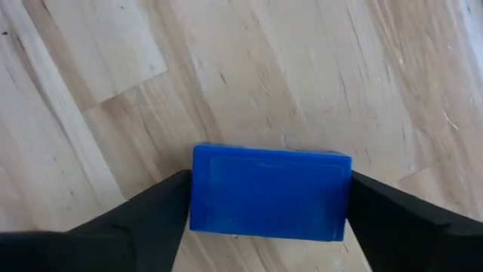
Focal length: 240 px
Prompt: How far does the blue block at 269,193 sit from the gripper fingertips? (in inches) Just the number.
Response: 0.8

